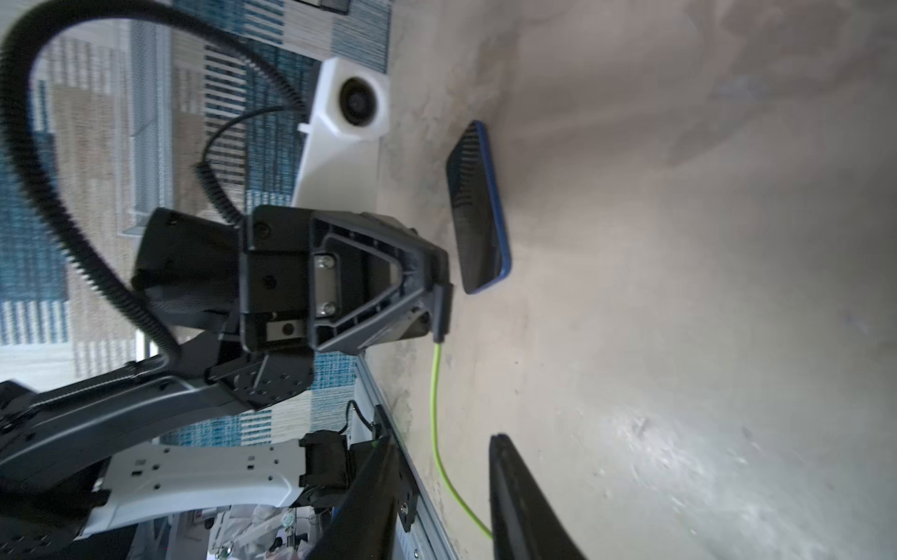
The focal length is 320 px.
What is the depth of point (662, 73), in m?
0.163
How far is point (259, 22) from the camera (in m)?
0.582
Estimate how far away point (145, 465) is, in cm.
32.5
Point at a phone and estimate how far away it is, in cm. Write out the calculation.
Location: (484, 251)
Edges: (465, 130), (489, 286)
Size in the image = √((489 - 465)² + (286 - 130)²) = 158 px
Real size ≈ 15.5 cm
Depth = focal length · real size / size in the image = 320 · 15.5 / 158 = 31.4 cm
